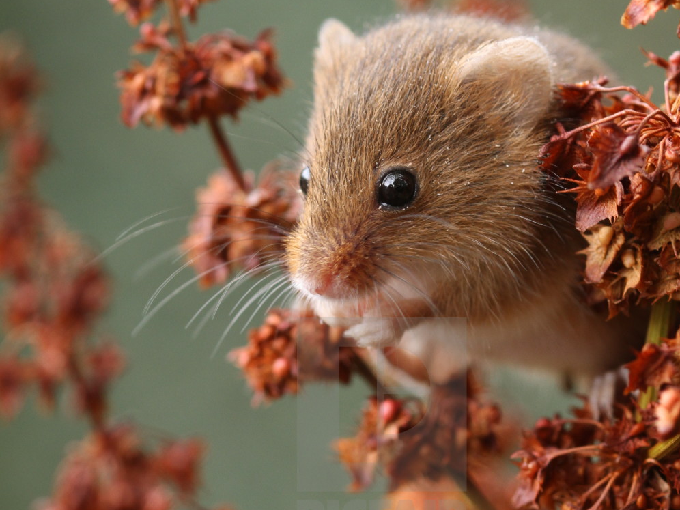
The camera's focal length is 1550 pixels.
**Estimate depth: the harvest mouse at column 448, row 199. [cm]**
12.5

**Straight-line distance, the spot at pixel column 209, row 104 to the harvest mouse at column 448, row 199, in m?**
0.023

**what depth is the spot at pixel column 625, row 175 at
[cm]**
9.4

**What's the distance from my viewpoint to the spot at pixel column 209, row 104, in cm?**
11.2

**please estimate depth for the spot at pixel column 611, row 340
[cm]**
13.4

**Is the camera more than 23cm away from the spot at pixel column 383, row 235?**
No

